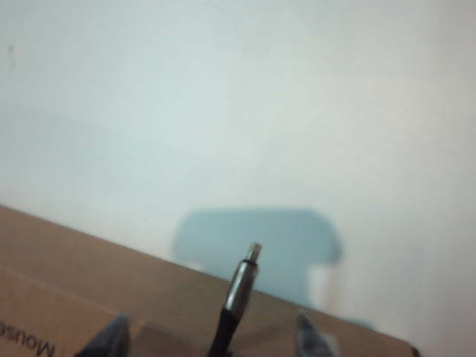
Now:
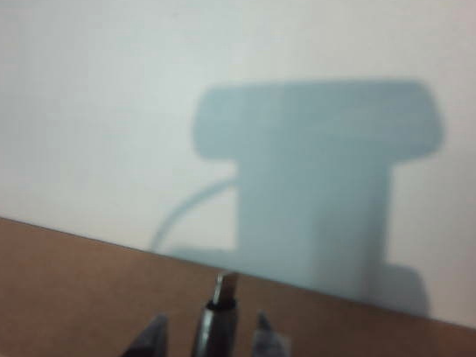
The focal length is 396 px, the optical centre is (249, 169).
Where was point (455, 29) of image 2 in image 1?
[399, 136]
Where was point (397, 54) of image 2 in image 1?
[364, 145]
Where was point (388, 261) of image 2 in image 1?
[344, 283]
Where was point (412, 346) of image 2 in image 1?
[356, 339]
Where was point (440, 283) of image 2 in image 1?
[377, 303]
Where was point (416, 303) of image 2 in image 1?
[360, 317]
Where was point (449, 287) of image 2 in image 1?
[383, 306]
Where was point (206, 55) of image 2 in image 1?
[242, 123]
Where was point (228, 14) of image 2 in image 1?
[262, 101]
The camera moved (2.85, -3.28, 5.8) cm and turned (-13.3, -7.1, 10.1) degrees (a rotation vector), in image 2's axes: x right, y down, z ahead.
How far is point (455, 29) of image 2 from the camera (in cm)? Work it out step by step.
Same point in image 1: (399, 136)
Lens distortion: small
Corrected for the turn = (399, 136) rotated by (13.3, 7.1, -10.1) degrees = (451, 1)
Parallax in y = 1 - 29 = -28 px
Pixels from centre = 1 - 169 = -168 px
Depth = (focal length * move down - pixels from centre * move ahead) / parallax = (396 * (-3.28) - (-168) * 5.8) / (-28) = (-1298.88 - (-974.4)) / (-28) = -324.48 / (-28) = 11.6 cm
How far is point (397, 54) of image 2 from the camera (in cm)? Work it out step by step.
Same point in image 1: (364, 145)
Lens distortion: small
Corrected for the turn = (364, 145) rotated by (13.3, 7.1, -10.1) degrees = (411, 20)
Parallax in y = 20 - 54 = -34 px
Pixels from centre = 20 - 169 = -149 px
Depth = (focal length * move down - pixels from centre * move ahead) / parallax = (396 * (-3.28) - (-149) * 5.8) / (-34) = (-1298.88 - (-864.2)) / (-34) = -434.68 / (-34) = 12.8 cm
